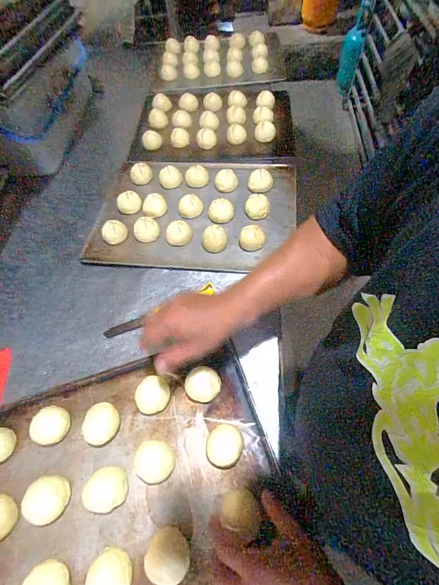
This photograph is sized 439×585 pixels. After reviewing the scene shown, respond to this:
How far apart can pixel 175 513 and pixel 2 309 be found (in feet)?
1.632

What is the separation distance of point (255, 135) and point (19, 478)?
891 millimetres

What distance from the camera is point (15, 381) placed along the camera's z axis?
543 millimetres

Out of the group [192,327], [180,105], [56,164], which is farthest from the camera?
[180,105]

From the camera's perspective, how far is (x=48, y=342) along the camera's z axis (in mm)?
586

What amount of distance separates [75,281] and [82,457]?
0.338 meters

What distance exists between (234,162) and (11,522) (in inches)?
31.78

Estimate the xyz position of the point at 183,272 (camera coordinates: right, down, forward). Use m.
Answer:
(-0.073, -0.043, 0.632)

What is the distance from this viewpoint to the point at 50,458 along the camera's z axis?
0.475 m

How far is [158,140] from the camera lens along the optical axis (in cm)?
82.3

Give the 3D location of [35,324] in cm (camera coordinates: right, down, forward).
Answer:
(-35.8, 6.2, 60.8)

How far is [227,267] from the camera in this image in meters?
0.630

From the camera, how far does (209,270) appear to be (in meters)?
0.629

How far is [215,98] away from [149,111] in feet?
0.674

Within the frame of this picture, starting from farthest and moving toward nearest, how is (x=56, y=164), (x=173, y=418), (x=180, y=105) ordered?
1. (x=180, y=105)
2. (x=56, y=164)
3. (x=173, y=418)

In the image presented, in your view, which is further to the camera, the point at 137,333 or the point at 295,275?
the point at 137,333

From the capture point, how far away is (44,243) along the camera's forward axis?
0.690 metres

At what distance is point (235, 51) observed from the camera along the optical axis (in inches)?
39.48

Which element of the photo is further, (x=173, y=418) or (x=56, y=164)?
(x=56, y=164)

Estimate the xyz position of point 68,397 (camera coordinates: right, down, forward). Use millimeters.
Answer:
(-250, 173, 518)

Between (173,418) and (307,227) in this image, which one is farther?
(173,418)

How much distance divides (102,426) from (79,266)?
1.131 ft

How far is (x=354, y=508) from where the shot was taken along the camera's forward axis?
36.3cm
